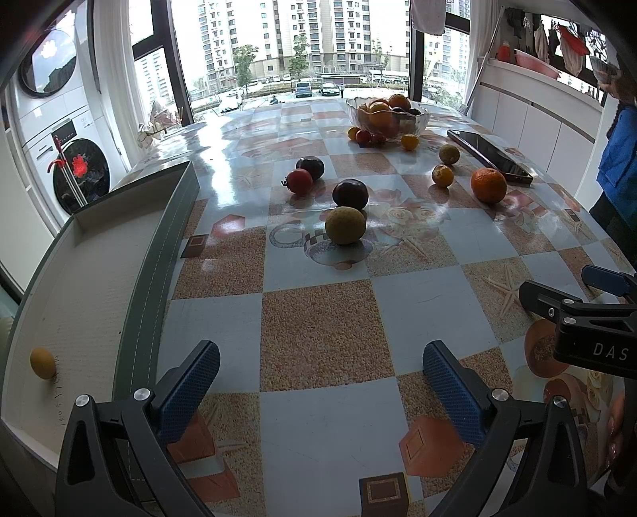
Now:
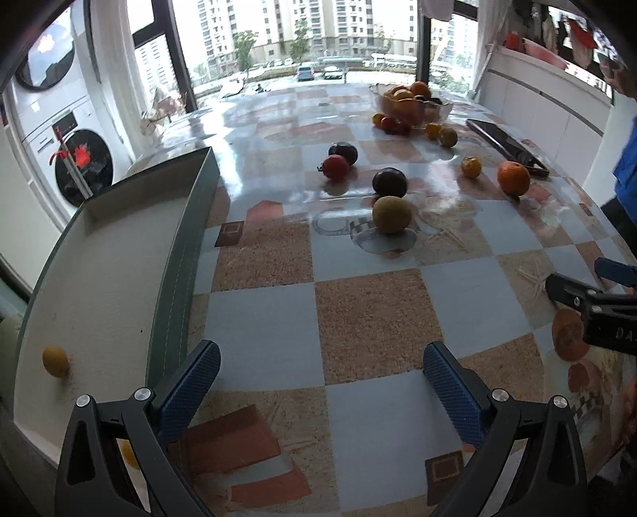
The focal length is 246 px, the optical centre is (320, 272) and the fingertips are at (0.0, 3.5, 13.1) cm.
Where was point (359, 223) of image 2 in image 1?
[315, 235]
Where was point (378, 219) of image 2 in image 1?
[330, 230]
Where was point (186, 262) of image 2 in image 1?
[160, 270]
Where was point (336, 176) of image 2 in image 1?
[299, 190]
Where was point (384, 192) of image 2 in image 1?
[343, 203]
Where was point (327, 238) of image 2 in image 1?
[281, 250]
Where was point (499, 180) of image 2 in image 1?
[473, 188]
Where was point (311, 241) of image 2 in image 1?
[265, 253]
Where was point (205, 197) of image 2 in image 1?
[182, 210]
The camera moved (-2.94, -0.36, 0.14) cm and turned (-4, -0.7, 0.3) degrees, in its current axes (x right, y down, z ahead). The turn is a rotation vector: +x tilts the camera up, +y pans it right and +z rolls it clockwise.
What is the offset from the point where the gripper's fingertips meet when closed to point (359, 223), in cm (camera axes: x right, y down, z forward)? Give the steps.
Same point in image 1: (315, 235)
Lens distortion: small
Without the rotation = (315, 235) rotated by (4, 0.7, -0.3) degrees = (318, 217)
Shift in x = 318 - 359 = -41 px
Pixels from centre = 318 - 320 = -2 px
Depth = (focal length * move right - pixels from centre * move ahead) / shift = (246 * (-2.94) - (-2) * 0.14) / (-41) = (-723.24 - (-0.28)) / (-41) = -722.96 / (-41) = 17.6 cm
Right of the camera = (x - centre x) * depth / focal length = (359 - 320) * 17.6 / 246 = 2.8 cm
Down from the camera = (y - centre y) * depth / focal length = (223 - 272) * 17.6 / 246 = -3.5 cm
From the fingertips = (right, down, depth) - fingertips = (2.8, -3.5, 17.6) - (0.0, 3.5, 13.1) = (2.8, -7.0, 4.5) cm
If I closed now, would that point be between the fingertips? no
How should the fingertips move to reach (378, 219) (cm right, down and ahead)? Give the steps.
Same point in image 1: (330, 230)
Lens distortion: small
Without the rotation = (330, 230) rotated by (4, 0.7, -0.3) degrees = (333, 212)
Shift in x = 333 - 378 = -45 px
Pixels from centre = 333 - 320 = 13 px
Depth = (focal length * move right - pixels from centre * move ahead) / shift = (246 * (-2.94) - 13 * 0.14) / (-45) = (-723.24 - 1.82) / (-45) = -725.06 / (-45) = 16.1 cm
Right of the camera: about 3.9 cm
Down from the camera: about -3.6 cm
From the fingertips = (right, down, depth) - fingertips = (3.9, -3.6, 16.1) - (0.0, 3.5, 13.1) = (3.9, -7.1, 3.0) cm
If I closed now, would that point be between the fingertips? no
